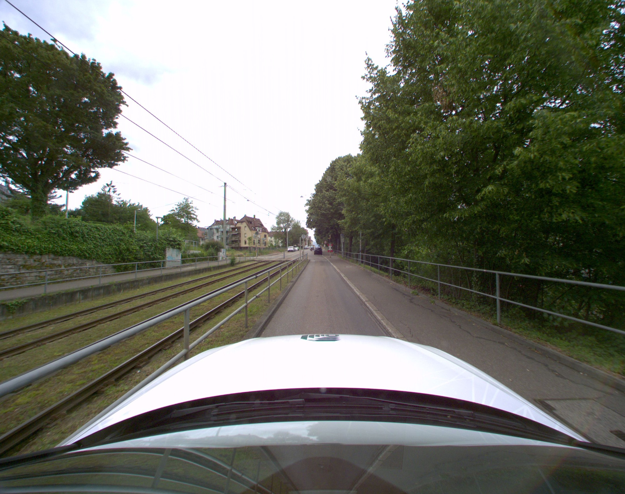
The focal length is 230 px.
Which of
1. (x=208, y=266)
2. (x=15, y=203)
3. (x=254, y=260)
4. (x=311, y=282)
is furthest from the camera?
(x=15, y=203)

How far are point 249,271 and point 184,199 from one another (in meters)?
60.9

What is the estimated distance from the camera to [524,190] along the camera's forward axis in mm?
3434

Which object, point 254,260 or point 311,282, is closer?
point 311,282

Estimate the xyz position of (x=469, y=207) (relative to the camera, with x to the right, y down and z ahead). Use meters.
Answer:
(2.74, -0.68, 4.21)

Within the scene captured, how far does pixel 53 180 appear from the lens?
16626 millimetres

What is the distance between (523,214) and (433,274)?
27.7 ft

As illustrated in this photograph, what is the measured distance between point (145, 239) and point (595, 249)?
21405 millimetres

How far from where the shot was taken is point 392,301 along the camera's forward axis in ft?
21.0

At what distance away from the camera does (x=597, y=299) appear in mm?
3852

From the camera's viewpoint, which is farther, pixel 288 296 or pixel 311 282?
pixel 311 282

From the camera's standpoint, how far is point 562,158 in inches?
127

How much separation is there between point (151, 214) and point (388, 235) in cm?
6566

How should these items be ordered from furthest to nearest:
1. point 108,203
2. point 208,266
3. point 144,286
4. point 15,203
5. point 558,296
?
point 108,203 → point 15,203 → point 208,266 → point 144,286 → point 558,296

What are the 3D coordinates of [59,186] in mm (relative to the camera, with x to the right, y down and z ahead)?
(-17593, -4007, 15966)

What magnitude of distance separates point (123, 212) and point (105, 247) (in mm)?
55829

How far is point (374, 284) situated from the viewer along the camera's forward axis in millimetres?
9457

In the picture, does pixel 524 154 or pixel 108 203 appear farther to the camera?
pixel 108 203

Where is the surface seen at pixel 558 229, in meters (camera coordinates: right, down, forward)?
(4.73, -0.30, 4.58)

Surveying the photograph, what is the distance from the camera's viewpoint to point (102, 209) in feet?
172

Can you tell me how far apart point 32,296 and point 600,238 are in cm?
1553

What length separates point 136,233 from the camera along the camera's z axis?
1655 centimetres

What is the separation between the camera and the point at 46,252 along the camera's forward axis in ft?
35.7
